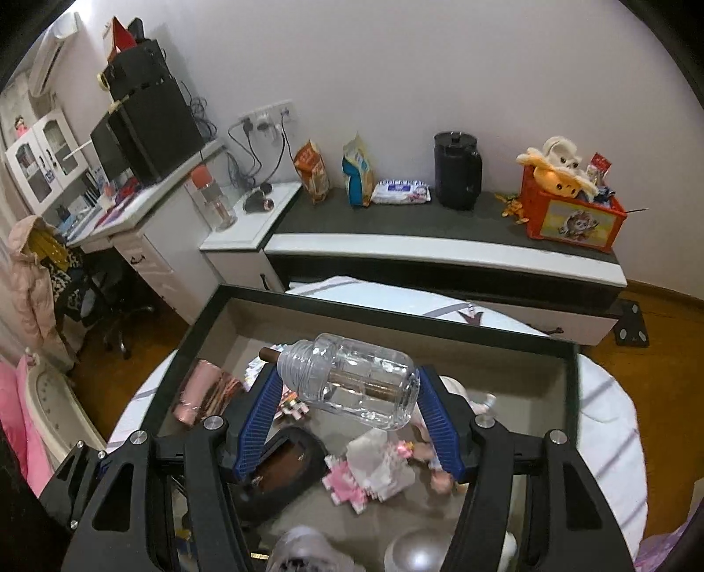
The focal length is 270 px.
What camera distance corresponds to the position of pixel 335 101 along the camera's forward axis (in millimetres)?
714

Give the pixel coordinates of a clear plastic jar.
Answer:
(361, 387)

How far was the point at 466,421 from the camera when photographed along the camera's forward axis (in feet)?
0.24

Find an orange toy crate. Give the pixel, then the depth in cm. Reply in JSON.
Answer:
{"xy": [572, 216], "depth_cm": 53.2}

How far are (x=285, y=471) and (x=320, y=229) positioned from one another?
780 mm

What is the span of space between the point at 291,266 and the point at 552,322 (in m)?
0.86

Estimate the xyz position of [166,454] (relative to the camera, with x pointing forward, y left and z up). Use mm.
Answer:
(60, 56, -47)

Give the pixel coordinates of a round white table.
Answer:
(616, 396)

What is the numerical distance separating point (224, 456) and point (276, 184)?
115.4cm

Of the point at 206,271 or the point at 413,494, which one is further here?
the point at 206,271

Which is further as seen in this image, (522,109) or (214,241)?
(214,241)

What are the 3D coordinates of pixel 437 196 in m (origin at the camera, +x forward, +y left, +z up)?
(0.824, -0.301, 0.352)

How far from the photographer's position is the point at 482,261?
63.7 centimetres

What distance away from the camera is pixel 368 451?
14.0 centimetres

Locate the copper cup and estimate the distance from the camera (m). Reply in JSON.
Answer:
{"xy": [203, 387], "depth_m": 0.175}

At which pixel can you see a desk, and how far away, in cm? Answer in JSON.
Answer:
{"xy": [132, 207], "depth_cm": 67.1}

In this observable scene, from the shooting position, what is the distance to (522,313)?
67.5 centimetres

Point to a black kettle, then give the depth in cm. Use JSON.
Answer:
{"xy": [456, 176], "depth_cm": 68.2}

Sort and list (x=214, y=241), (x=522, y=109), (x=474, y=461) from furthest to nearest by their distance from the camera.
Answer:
(x=214, y=241) → (x=522, y=109) → (x=474, y=461)

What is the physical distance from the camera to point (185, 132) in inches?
29.71

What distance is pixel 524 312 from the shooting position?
2.193 ft

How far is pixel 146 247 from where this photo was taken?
2.369ft

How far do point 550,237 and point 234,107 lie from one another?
1.19 meters
